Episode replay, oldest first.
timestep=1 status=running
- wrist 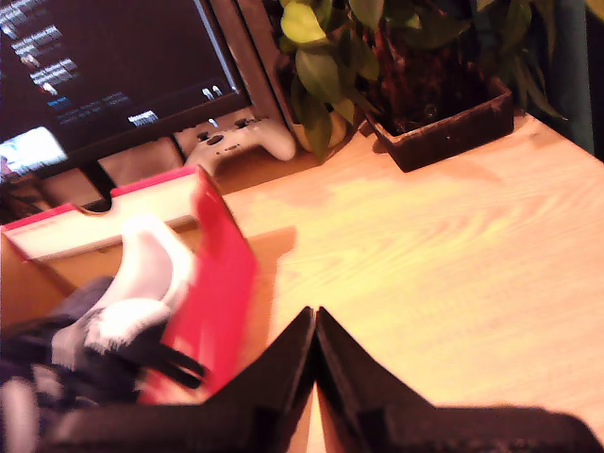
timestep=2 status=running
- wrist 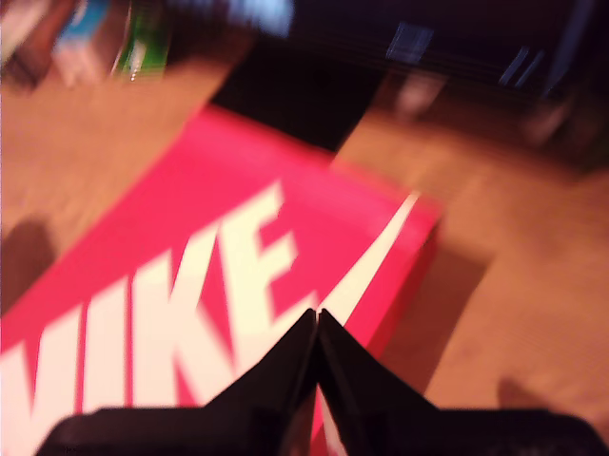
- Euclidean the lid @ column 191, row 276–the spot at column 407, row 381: 17.8 cm
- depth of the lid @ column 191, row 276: 27.3 cm
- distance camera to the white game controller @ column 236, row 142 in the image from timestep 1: 57.2 cm
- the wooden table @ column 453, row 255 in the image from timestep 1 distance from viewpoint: 33.4 cm
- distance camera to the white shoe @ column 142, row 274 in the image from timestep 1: 29.5 cm
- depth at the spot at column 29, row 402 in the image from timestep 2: 24.8 cm
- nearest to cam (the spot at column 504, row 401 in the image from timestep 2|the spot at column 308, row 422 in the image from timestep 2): the spot at column 308, row 422 in the image from timestep 2
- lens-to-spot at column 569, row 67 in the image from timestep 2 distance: 28.6 cm
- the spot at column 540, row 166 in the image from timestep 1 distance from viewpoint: 38.0 cm
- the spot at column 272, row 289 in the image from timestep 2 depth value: 25.8 cm
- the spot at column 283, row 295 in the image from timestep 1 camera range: 36.7 cm
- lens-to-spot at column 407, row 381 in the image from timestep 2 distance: 32.4 cm
